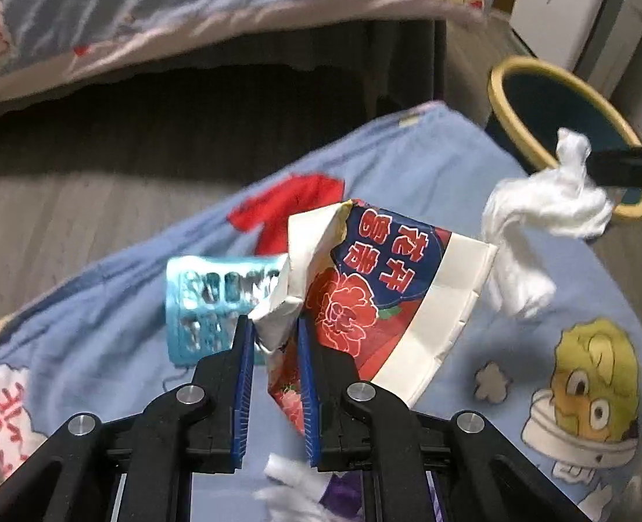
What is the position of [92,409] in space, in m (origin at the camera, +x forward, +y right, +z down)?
(0.187, -0.147, 0.102)

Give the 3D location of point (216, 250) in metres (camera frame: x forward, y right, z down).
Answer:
(0.237, -0.071, -0.007)

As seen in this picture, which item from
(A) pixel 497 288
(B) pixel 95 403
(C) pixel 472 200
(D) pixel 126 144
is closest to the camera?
(A) pixel 497 288

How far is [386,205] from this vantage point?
277 millimetres

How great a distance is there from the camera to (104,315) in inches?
8.22

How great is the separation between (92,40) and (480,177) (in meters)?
0.55

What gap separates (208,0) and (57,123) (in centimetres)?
53.9

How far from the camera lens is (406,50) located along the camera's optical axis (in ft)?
1.49

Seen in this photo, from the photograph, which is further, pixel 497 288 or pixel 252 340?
pixel 497 288

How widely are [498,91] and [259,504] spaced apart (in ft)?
1.40

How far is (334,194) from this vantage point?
0.893 feet

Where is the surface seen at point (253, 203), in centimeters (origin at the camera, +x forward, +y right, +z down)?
(25.7, -4.9, -4.2)

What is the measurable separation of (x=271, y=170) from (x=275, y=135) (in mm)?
86

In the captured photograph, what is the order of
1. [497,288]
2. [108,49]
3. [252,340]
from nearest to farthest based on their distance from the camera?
[252,340]
[497,288]
[108,49]

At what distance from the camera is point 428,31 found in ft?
1.40

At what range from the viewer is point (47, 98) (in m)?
0.49

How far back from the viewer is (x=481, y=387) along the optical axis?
21.9 cm

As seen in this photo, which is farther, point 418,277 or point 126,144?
point 126,144

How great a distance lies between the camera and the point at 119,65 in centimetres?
41.2

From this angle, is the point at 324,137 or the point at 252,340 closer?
the point at 252,340

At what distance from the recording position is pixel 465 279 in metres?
0.12

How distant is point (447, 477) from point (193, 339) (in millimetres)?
180

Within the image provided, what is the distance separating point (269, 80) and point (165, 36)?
0.34 metres
